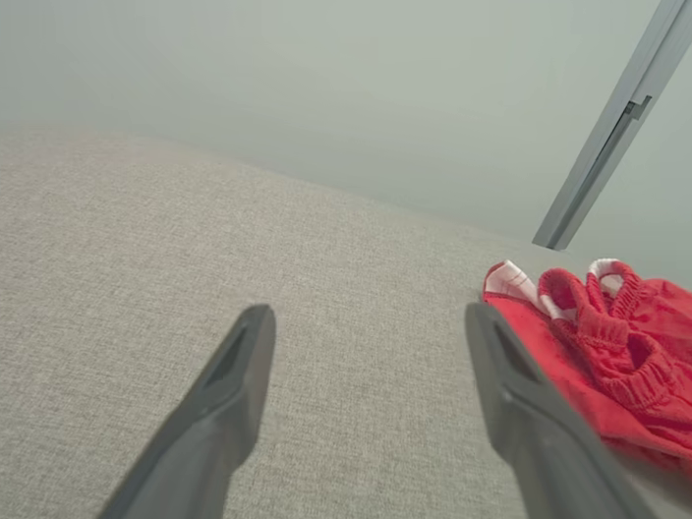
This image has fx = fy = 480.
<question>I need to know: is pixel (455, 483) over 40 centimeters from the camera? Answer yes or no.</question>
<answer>no</answer>
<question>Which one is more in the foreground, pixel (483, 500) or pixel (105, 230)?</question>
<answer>Looks like pixel (483, 500).</answer>
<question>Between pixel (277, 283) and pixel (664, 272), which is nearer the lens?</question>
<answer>Going with pixel (277, 283).</answer>
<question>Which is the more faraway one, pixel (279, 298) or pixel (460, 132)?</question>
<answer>Pixel (460, 132), by depth.</answer>
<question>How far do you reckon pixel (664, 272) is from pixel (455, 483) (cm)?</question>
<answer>It's about 76.6 centimeters.</answer>
